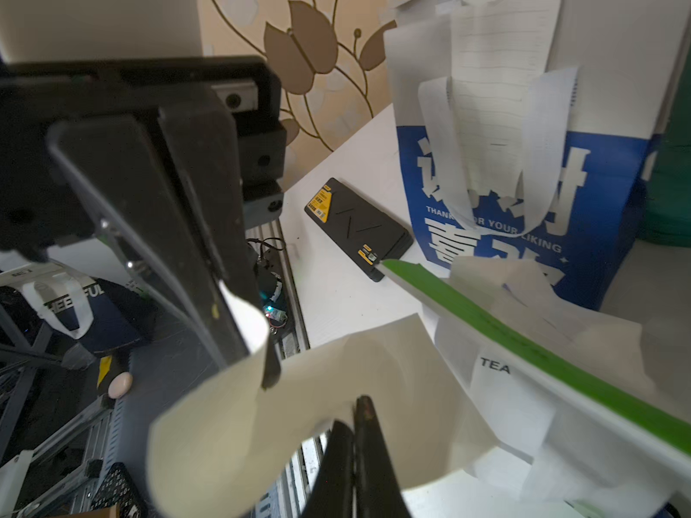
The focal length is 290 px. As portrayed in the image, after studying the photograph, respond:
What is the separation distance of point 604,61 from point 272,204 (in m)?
0.209

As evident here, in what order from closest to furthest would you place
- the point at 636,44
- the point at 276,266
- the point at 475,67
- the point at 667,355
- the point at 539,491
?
the point at 636,44 → the point at 539,491 → the point at 475,67 → the point at 667,355 → the point at 276,266

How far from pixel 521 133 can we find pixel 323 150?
0.613 metres

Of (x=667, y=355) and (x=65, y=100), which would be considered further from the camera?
(x=667, y=355)

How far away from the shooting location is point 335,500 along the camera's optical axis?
0.061 meters

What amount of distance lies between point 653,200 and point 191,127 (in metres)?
0.394

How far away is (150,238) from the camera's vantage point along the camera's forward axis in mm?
88

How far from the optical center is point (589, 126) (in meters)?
0.186

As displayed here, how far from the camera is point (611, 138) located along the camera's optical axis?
0.593 feet

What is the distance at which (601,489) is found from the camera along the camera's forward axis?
0.168 meters

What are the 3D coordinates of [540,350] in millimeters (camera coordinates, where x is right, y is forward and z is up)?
(99, 146, -43)

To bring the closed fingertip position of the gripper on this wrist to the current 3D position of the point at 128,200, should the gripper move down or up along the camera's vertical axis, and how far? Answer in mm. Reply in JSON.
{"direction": "up", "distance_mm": 65}

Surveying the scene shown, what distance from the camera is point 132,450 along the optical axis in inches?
22.98

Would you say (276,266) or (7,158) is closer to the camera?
(7,158)

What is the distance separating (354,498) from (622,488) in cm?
19.4

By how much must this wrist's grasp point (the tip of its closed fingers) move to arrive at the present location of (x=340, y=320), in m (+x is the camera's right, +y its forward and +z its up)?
(-0.008, 0.363, -0.040)

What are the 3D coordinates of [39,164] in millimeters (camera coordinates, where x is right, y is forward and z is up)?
(-98, 94, 28)

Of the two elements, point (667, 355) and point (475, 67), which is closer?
point (475, 67)

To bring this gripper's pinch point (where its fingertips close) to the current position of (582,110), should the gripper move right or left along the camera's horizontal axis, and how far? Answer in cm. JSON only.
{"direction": "right", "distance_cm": 15.3}

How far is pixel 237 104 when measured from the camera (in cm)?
13.0

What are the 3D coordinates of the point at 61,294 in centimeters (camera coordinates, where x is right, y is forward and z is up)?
(-57.9, 60.1, -6.6)

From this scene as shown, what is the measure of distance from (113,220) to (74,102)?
36mm

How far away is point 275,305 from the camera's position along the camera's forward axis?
0.526 m

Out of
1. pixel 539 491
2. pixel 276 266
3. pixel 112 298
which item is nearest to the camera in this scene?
pixel 539 491

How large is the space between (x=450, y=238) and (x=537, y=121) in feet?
0.513

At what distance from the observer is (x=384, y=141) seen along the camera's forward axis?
0.601 metres

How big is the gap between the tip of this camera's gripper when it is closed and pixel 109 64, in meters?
0.138
